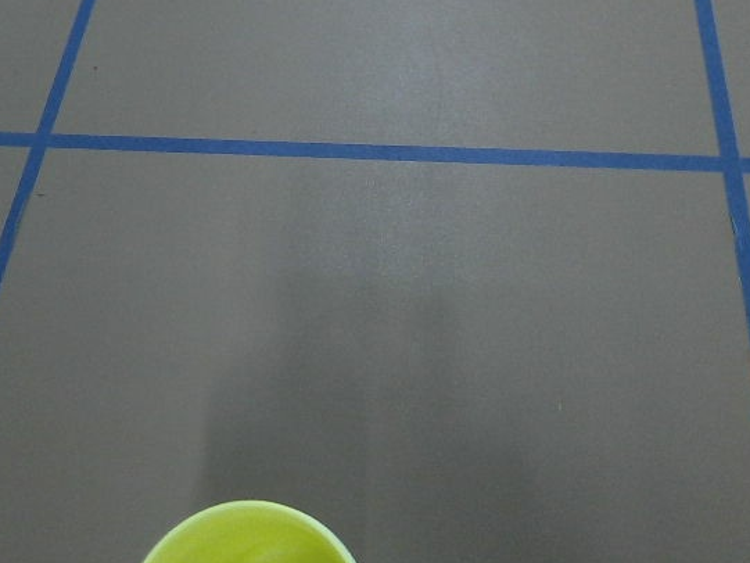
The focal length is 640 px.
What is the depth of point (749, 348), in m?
0.31
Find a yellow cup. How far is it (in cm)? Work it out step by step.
Pixel: (246, 558)
Edges: (151, 549), (347, 549)
Span in pixels = 347 − 151 = 196 px
Actual span ≈ 6.4 cm
Depth = focal length × actual span / span in pixels = 640 × 6.4 / 196 = 20.9 cm
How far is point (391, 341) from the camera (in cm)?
32.8
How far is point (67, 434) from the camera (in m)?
0.32
